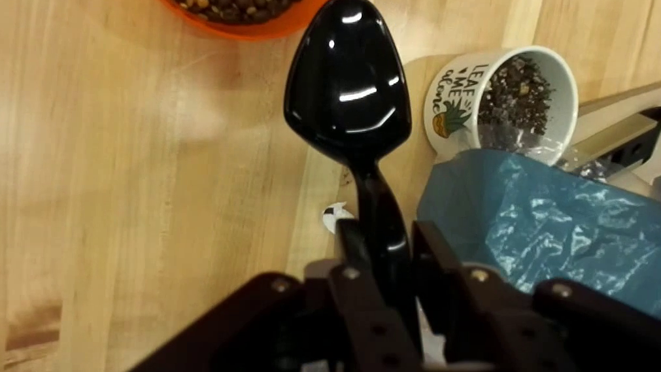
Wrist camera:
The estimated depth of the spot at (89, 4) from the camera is 24 cm.
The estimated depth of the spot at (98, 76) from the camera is 25 cm.
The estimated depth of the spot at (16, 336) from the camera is 26 cm.
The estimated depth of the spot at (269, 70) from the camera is 28 cm.
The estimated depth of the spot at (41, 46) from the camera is 23 cm.
